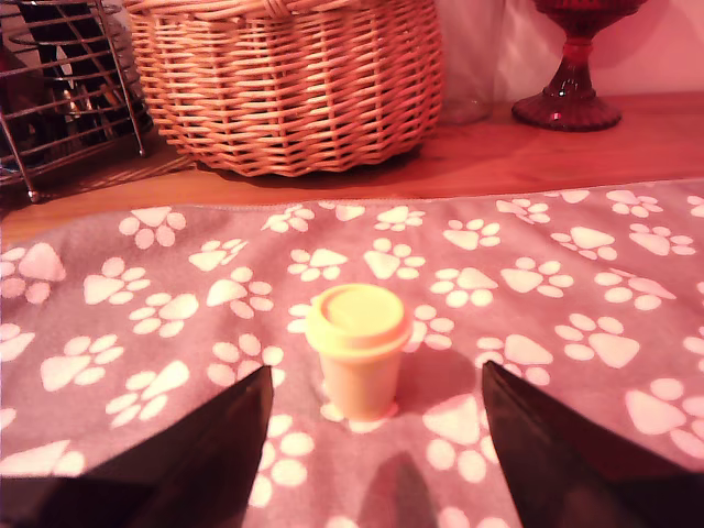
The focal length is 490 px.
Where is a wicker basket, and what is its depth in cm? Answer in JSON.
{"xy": [262, 87], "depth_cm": 30.0}
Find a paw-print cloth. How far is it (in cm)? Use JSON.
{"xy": [138, 312], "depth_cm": 23.5}
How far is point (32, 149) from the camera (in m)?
0.340
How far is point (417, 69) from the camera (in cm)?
32.9
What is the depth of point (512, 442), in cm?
10.6
